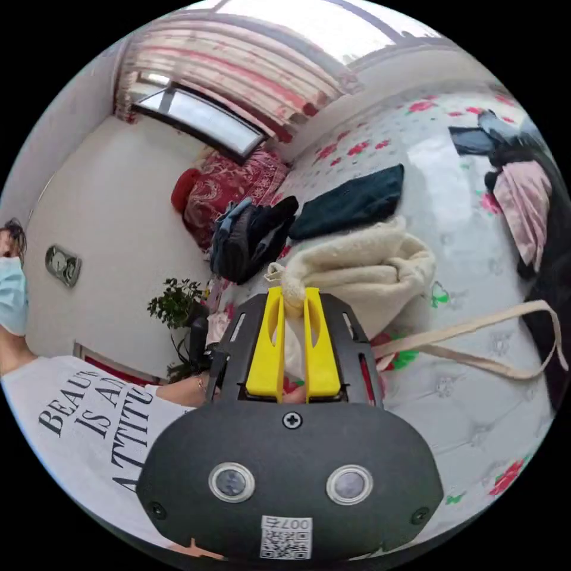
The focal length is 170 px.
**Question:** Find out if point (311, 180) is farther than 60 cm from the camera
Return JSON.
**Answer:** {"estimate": true}

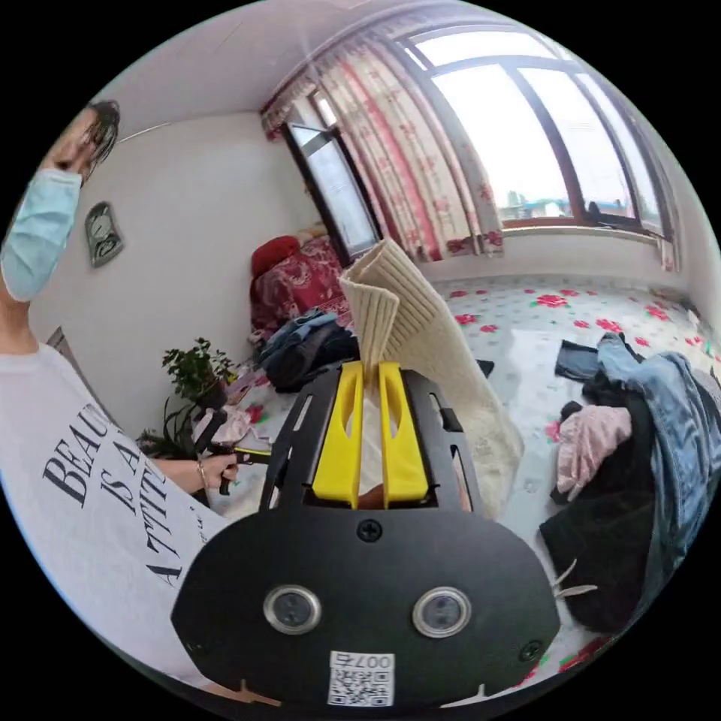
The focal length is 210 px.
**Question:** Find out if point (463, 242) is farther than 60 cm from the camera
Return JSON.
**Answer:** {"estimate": true}

